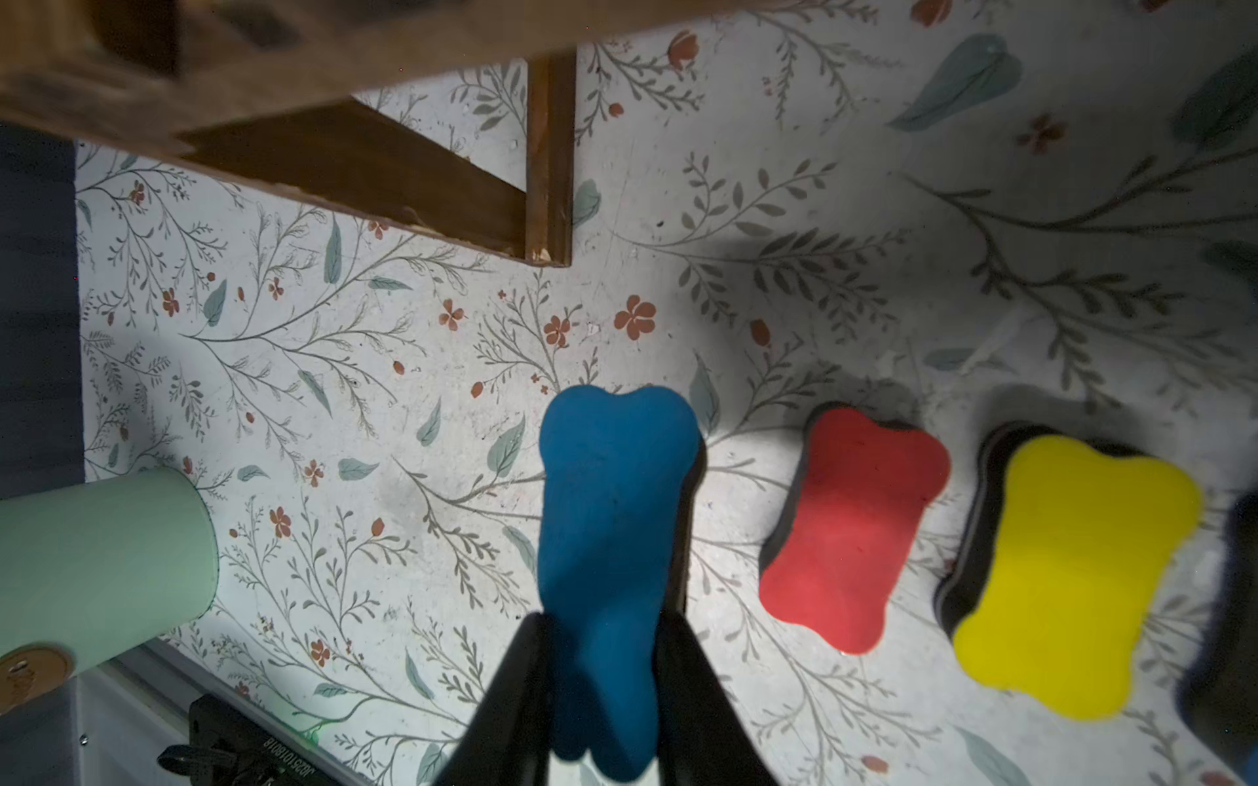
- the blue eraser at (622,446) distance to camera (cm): 9.6
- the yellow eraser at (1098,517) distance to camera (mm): 118
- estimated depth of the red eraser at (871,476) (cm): 13.6
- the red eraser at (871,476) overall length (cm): 6.7
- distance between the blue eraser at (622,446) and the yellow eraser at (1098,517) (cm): 13.2
